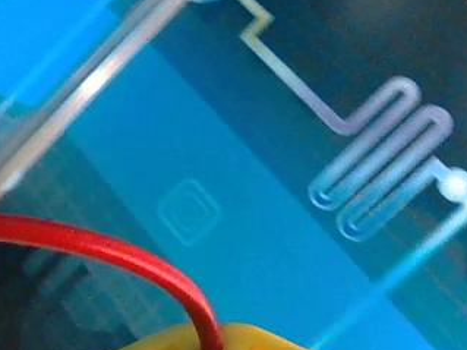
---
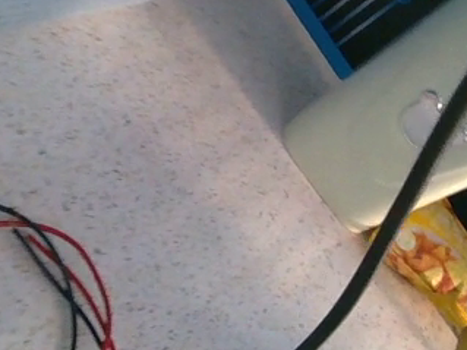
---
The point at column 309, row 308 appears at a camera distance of 431mm.
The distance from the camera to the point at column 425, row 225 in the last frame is 522mm.
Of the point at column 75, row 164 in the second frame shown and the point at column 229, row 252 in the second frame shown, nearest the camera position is the point at column 75, row 164 in the second frame shown.
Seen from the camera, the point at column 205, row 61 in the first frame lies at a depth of 813mm.
